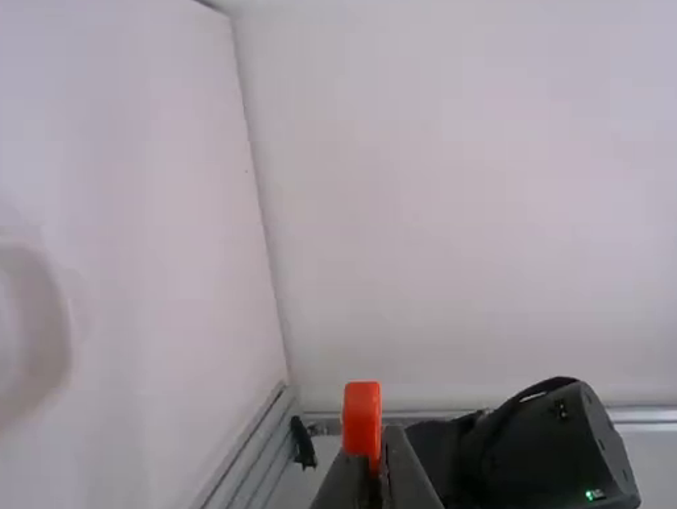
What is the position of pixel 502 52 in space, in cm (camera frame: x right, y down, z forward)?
(26.8, -33.0, 83.3)

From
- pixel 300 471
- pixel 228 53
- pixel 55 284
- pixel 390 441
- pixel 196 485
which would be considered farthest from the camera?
pixel 300 471

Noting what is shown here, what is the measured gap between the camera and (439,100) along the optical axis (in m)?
0.874

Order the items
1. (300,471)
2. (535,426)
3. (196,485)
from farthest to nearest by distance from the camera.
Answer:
(300,471), (196,485), (535,426)

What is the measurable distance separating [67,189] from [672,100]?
85.9 centimetres

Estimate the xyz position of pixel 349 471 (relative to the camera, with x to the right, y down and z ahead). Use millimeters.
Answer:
(2, 32, 75)

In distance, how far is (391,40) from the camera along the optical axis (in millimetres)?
872

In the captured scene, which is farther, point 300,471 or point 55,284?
point 300,471

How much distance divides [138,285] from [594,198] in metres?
0.719

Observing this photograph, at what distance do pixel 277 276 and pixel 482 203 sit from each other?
416 mm

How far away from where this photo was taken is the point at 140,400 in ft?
1.949

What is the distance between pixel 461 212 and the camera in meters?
0.908

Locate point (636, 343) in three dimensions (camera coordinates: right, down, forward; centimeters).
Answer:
(53.6, 16.0, 88.2)

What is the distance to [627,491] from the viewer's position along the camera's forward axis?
0.225 meters

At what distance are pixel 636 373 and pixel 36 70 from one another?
3.256 feet

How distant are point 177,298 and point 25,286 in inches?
10.14

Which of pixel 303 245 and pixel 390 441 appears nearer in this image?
pixel 390 441

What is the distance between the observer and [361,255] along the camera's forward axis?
3.187 ft

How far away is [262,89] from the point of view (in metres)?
0.945

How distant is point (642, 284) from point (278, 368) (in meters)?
0.686

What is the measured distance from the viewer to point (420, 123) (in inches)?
35.07

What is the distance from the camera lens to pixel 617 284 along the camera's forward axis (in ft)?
2.851

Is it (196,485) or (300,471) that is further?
(300,471)
